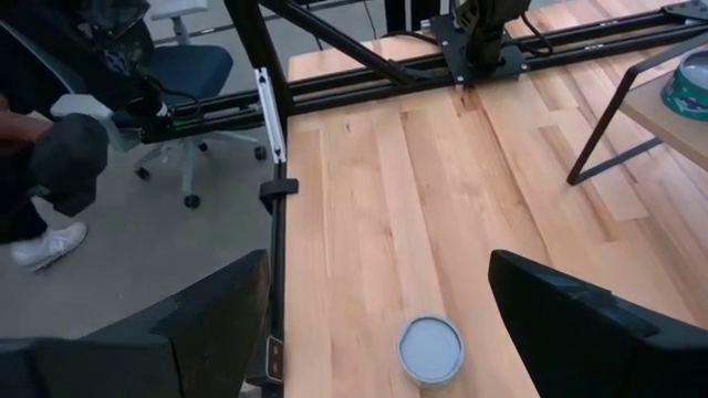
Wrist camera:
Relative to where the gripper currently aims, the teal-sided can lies 30.1 centimeters to the right and 3.4 centimeters up.
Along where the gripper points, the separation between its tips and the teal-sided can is 25.2 centimeters.
